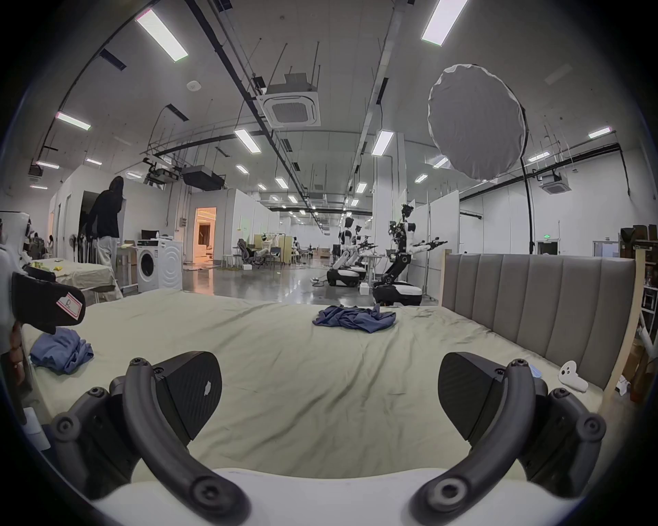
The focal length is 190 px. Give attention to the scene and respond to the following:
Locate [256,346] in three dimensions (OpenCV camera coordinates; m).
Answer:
(-0.229, 0.263, 0.555)

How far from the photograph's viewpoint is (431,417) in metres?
0.270

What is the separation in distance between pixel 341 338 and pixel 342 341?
0.025m

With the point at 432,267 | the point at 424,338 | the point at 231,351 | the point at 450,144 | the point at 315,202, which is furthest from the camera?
the point at 315,202

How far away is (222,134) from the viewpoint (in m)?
5.544

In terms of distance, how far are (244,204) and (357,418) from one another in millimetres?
8214

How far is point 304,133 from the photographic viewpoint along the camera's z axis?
251.61 inches

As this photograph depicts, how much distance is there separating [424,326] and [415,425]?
595mm

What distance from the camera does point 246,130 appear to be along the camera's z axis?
3547mm

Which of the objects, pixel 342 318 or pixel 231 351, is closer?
pixel 231 351

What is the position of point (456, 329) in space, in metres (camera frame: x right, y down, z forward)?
(0.569, 0.295, 0.716)

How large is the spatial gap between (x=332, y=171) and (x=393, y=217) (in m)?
3.846

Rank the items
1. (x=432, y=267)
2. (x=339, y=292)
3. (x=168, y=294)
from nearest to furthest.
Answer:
1. (x=168, y=294)
2. (x=432, y=267)
3. (x=339, y=292)

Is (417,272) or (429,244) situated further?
(417,272)

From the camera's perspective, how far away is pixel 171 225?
5935 mm

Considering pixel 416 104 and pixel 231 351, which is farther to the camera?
pixel 416 104

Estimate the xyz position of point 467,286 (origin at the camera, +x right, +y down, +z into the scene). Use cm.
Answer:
(74.4, 12.1, 87.2)

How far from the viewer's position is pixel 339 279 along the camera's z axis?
4.291 meters

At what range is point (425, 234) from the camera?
3486mm

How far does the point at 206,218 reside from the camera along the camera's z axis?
6.933m

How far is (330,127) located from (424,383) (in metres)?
7.633

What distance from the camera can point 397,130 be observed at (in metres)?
5.670

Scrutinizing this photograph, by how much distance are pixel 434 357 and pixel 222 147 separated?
9.111m
